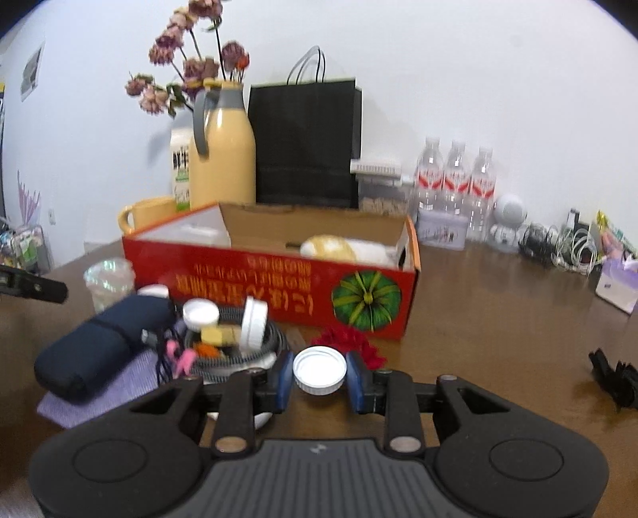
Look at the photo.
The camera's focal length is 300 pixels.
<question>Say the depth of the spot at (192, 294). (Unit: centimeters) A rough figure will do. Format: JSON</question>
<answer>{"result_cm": 30}</answer>
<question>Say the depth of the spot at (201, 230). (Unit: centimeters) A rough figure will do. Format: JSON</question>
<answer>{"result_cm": 33}</answer>
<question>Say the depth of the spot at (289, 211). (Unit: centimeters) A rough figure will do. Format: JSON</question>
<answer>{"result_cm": 47}</answer>
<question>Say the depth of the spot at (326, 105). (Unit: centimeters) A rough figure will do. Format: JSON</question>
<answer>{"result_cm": 53}</answer>
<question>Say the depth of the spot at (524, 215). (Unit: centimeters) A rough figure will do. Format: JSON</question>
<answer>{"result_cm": 54}</answer>
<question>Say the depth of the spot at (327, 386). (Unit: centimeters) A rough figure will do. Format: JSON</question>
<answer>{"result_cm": 13}</answer>
